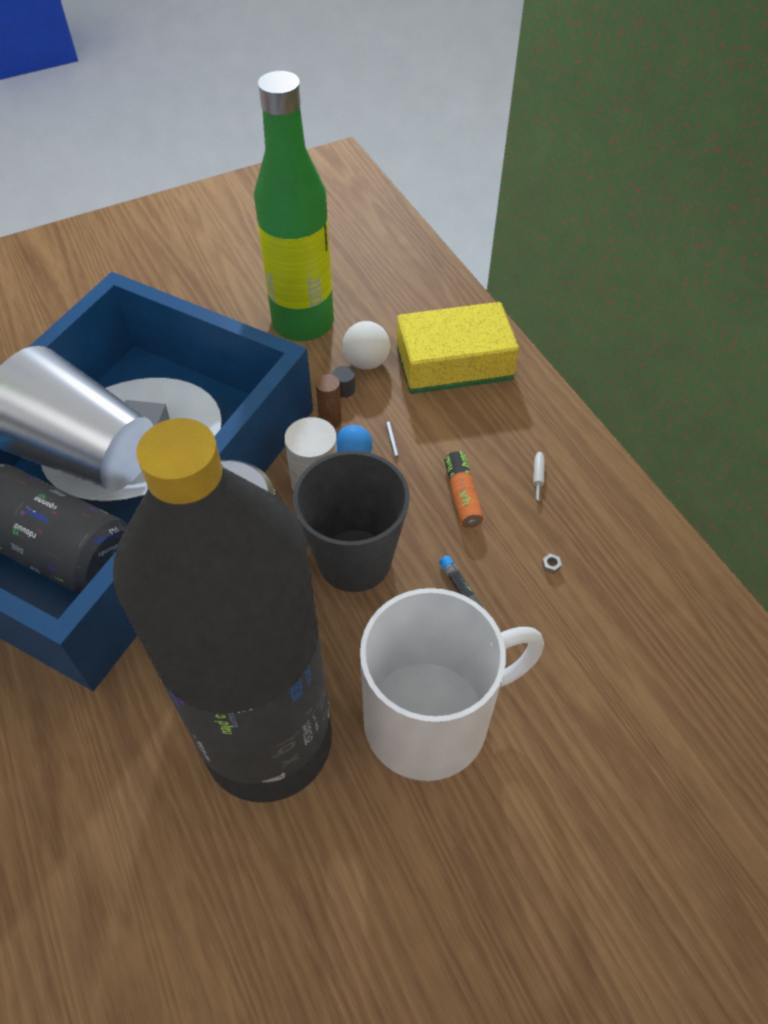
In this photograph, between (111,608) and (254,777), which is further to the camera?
(111,608)

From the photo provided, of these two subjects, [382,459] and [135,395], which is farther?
[135,395]

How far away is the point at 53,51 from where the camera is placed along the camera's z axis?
2.730 m

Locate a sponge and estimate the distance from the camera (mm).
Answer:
(456, 347), 734 mm

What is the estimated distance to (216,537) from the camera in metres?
0.339

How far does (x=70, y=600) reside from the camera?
2.075 ft

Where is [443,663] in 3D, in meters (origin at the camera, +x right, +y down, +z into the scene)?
(0.042, 0.107, 0.597)

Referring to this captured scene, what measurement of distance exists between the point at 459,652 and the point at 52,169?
2389 mm

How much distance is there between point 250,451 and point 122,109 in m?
2.407

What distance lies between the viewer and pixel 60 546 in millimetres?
592

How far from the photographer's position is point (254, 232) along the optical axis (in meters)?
0.888

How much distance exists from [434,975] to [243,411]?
40.4cm

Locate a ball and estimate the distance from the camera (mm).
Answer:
(366,345), 740 mm

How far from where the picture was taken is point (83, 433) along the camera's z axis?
603 mm

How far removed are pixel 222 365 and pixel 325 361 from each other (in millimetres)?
97

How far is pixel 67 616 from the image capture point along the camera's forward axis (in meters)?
0.544

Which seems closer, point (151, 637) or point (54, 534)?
point (151, 637)

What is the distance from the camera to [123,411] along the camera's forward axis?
2.027 feet

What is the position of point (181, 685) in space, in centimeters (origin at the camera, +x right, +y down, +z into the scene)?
(-9.7, 8.3, 40.5)
